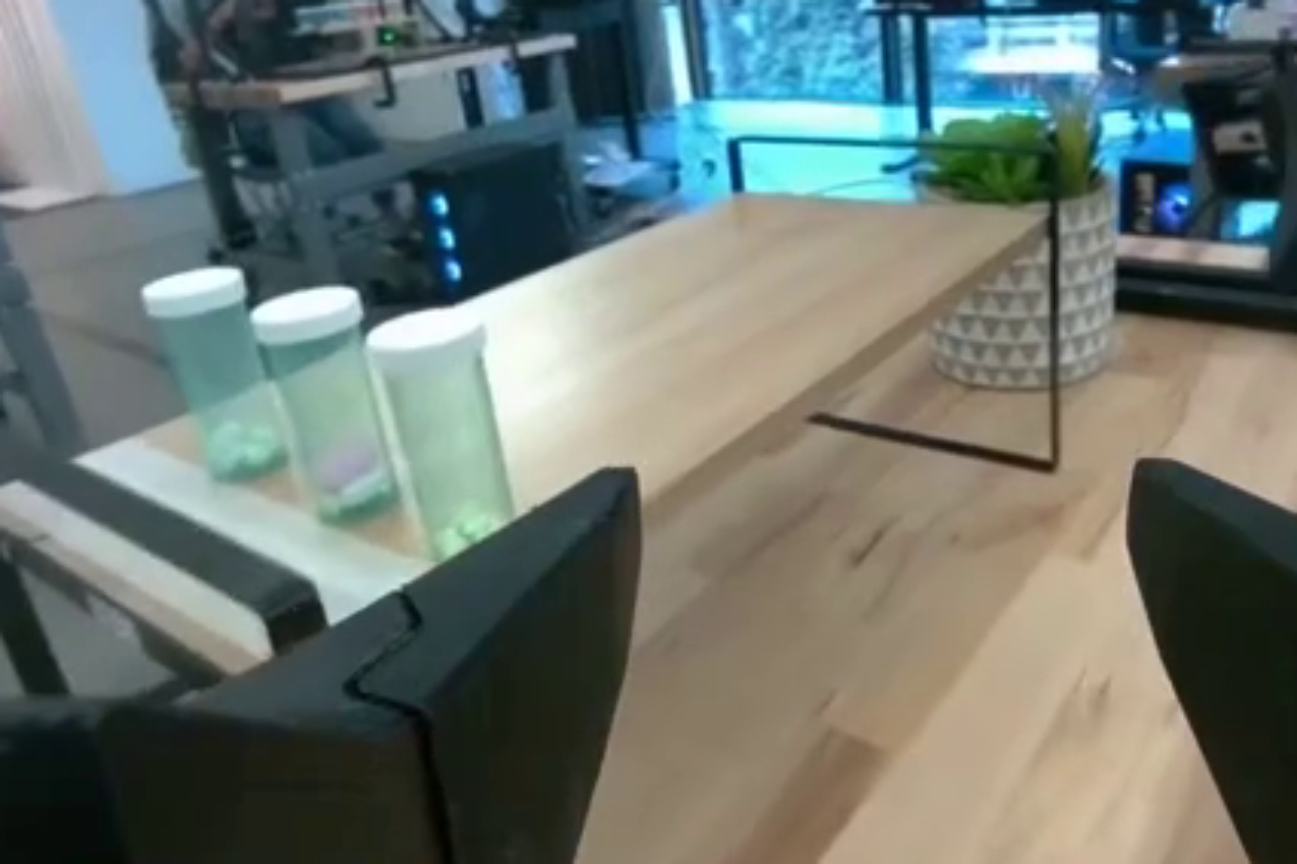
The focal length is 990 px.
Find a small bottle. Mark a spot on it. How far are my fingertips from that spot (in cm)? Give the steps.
Where the fingertips would meet: at (883, 509), depth ≈ 11.0 cm
Small bottle: at (303, 325), depth ≈ 25.8 cm
Forward = object depth - fingertip depth = 25.8 - 11.0 = 14.8 cm
Right of the fingertips ≈ -13.8 cm
Down from the fingertips ≈ -2.2 cm
Total distance = √(forward² + right² + down²) = √(14.8² + (-13.8)² + (-2.2)²) = 20.4 cm
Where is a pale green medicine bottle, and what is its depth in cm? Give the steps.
Position in the image: (425, 346)
Edge pixels: (398, 444), (496, 418)
Size in the image = √((496 - 398)² + (444 - 418)²) = 101 px
True size ≈ 2.4 cm
Depth = focal length × true size / size in the image = 990 × 2.4 / 101 = 23.5 cm
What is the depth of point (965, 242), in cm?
47.4
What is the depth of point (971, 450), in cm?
58.1
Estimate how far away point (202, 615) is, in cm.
22.2
